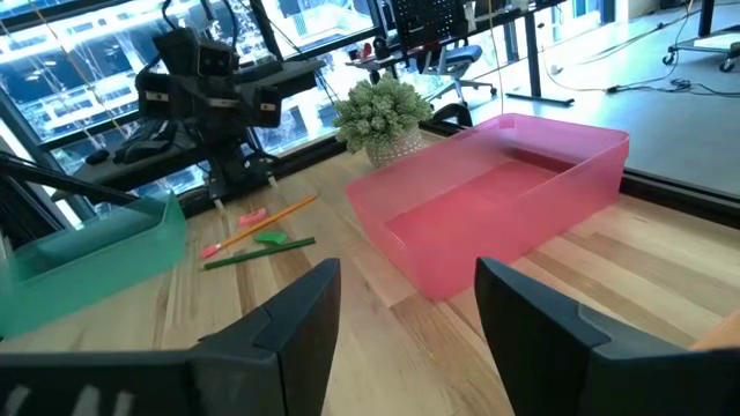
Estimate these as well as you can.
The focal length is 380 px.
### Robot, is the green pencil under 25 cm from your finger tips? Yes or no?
No.

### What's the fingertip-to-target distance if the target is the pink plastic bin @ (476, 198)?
38.0 cm.

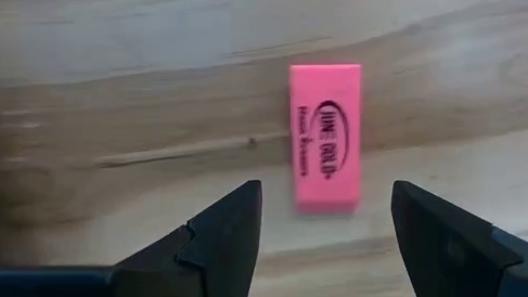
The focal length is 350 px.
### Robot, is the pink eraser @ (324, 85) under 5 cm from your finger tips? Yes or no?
Yes.

